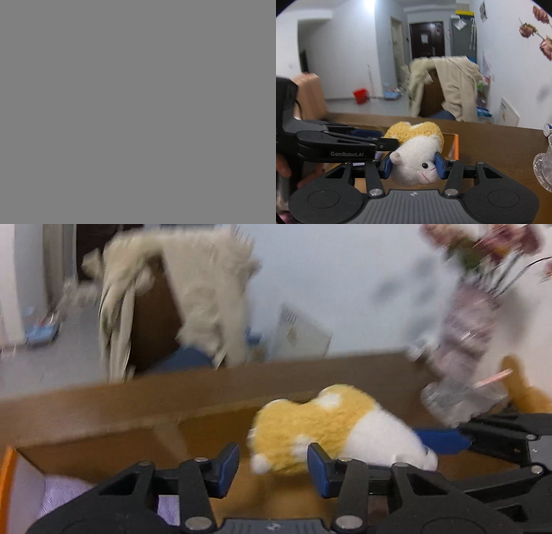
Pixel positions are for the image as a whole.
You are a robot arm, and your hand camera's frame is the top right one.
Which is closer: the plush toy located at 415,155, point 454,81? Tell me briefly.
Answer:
the plush toy located at 415,155
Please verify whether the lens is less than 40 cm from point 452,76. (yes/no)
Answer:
no
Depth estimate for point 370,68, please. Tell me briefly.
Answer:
Roughly 244.0 cm.
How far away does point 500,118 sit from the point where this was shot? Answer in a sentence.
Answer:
It's 108.0 cm away.
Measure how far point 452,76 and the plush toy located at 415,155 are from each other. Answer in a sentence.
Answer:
I'd say 82.1 cm.
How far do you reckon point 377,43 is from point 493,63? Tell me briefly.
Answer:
About 216.8 cm.
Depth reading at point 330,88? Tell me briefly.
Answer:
Estimated at 297.7 cm.
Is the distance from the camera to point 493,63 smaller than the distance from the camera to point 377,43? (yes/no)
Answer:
yes
